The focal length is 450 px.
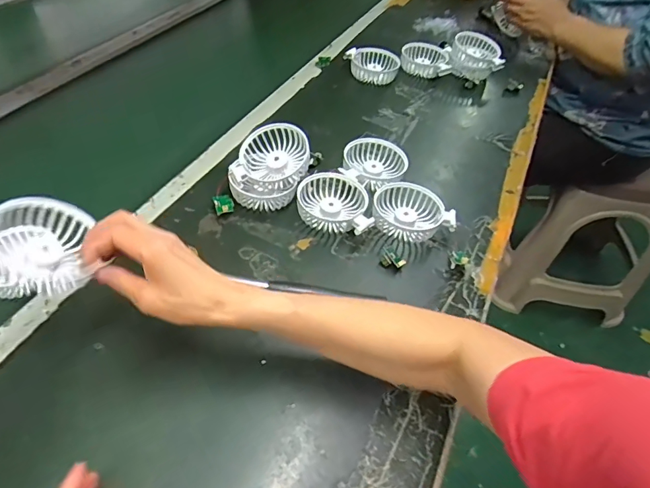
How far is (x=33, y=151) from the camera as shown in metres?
0.774

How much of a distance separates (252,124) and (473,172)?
0.353 metres

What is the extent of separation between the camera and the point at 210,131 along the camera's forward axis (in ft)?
2.717

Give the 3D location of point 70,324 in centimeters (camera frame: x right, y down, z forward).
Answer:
(-25.3, 8.0, 43.7)

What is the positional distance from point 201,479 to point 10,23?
1.177 meters

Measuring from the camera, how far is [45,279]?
0.375 meters

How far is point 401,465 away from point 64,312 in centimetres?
35.4

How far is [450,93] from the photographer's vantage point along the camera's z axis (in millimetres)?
858

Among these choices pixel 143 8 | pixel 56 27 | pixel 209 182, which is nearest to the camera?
pixel 209 182

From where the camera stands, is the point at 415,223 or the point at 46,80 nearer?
the point at 415,223

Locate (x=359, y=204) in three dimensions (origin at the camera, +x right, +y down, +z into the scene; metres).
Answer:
(0.044, -0.052, 0.596)

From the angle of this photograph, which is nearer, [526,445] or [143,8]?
[526,445]

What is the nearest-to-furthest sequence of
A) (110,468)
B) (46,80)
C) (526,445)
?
(526,445) < (110,468) < (46,80)

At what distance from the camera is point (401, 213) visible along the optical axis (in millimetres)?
595

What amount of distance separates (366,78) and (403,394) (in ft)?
1.991

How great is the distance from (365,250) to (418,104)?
0.380 m

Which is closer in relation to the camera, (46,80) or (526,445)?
(526,445)

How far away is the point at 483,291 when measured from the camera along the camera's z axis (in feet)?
1.777

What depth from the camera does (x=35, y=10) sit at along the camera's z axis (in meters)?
1.136

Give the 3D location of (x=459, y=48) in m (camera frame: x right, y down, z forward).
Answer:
(0.258, -0.376, 0.881)

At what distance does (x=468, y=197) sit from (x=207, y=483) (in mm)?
511

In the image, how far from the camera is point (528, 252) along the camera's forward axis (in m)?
1.324

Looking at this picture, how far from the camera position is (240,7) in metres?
1.257
